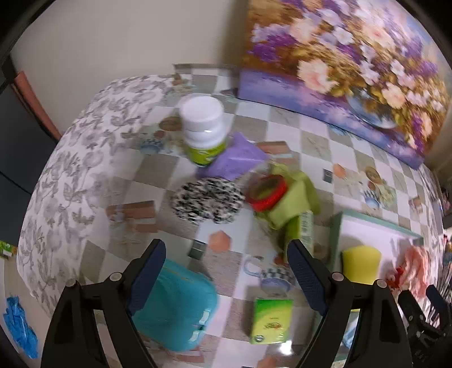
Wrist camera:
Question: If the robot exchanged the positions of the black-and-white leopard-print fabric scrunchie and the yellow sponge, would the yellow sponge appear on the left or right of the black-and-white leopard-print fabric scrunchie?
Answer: left

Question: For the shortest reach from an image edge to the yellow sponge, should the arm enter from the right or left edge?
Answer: right

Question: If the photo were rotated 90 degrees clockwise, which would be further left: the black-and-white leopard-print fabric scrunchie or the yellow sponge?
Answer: the yellow sponge

